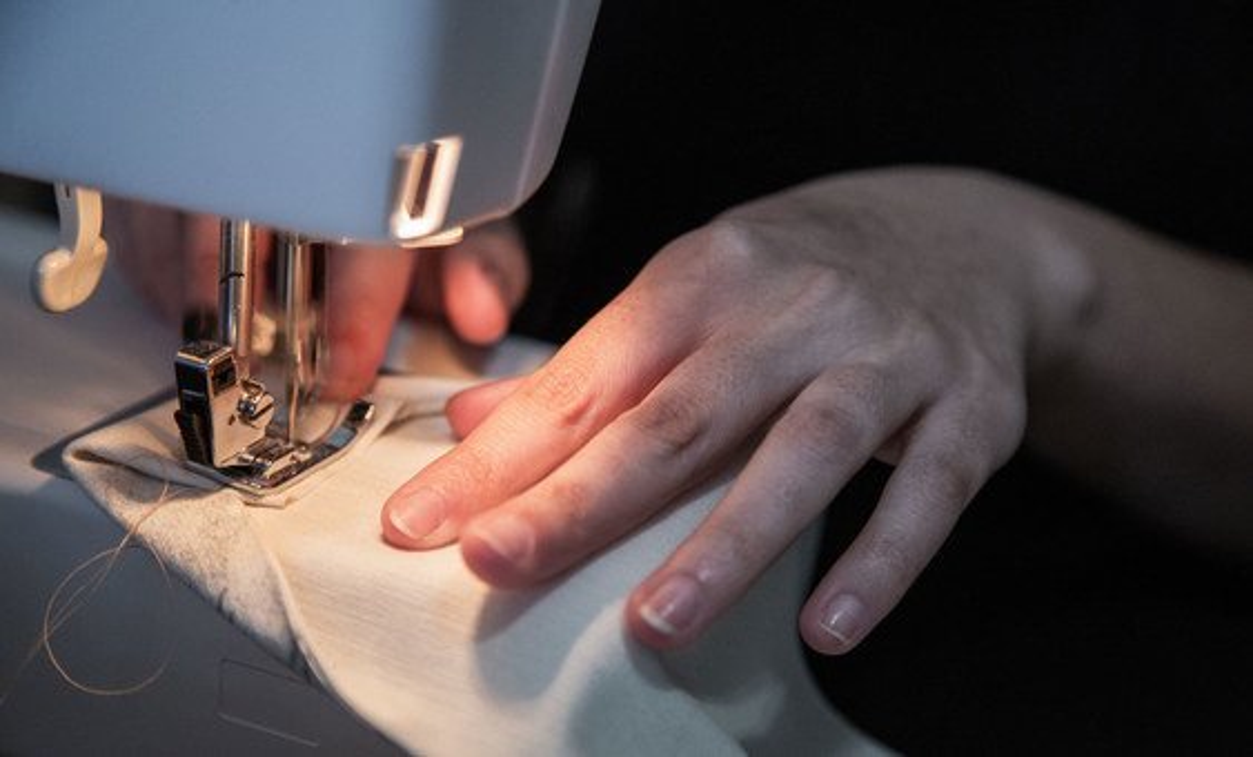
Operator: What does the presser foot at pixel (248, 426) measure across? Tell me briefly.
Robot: 21 mm
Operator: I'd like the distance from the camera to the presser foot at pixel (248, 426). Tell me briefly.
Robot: The camera is 376 mm from the presser foot at pixel (248, 426).
